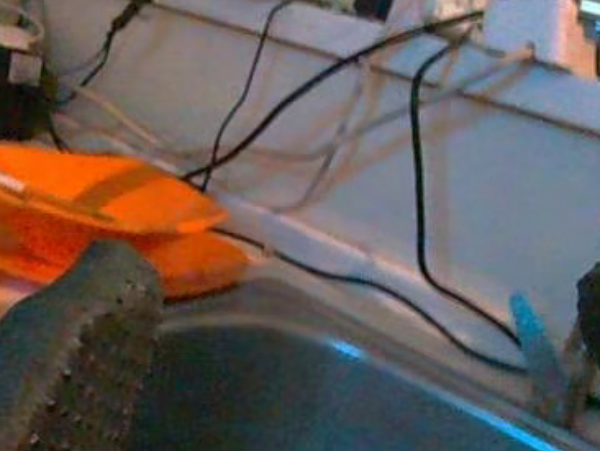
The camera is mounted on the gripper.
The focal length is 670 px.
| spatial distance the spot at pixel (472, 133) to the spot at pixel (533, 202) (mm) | 72 |
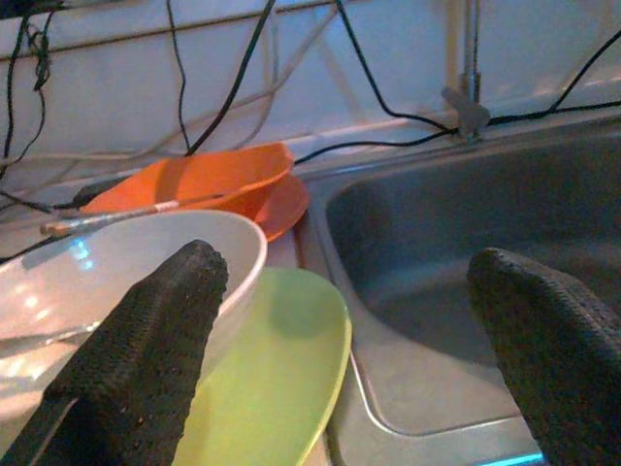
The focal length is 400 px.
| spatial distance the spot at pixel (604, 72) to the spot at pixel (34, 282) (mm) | 721 |
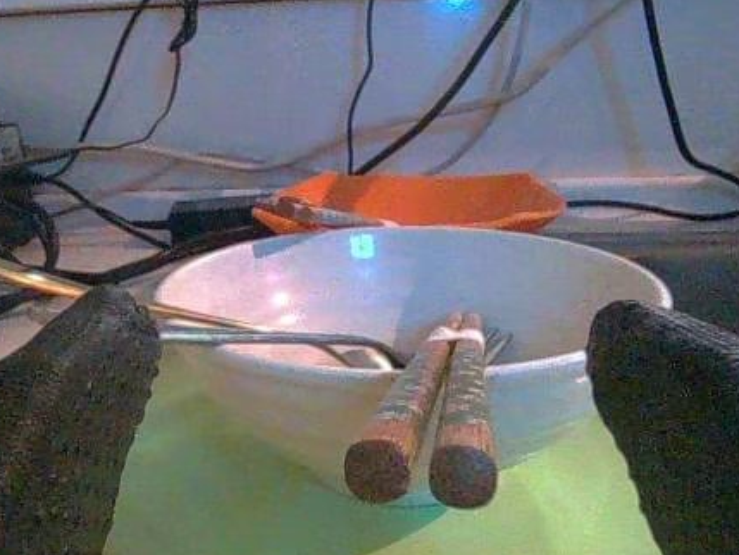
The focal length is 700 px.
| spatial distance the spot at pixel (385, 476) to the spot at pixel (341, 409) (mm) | 90 |
